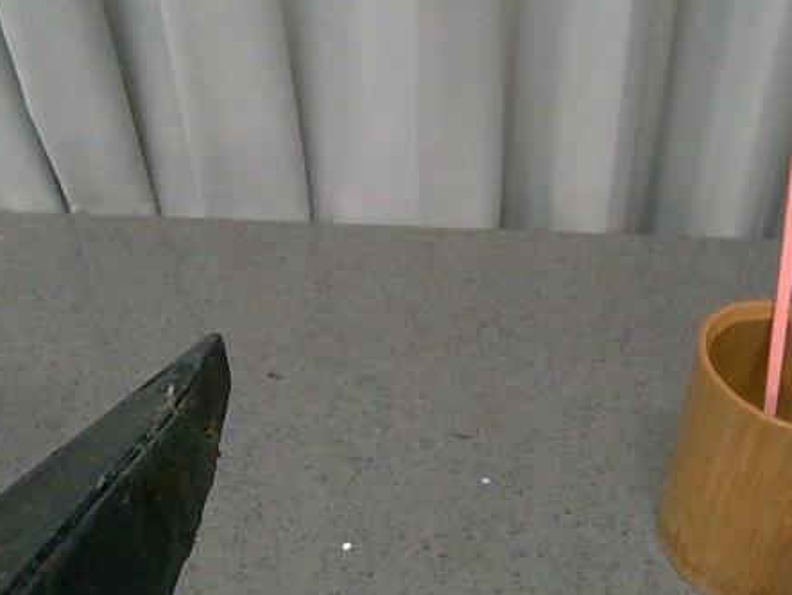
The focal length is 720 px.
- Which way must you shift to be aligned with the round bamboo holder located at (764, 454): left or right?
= right
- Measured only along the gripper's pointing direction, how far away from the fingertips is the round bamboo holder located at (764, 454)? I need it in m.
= 0.125
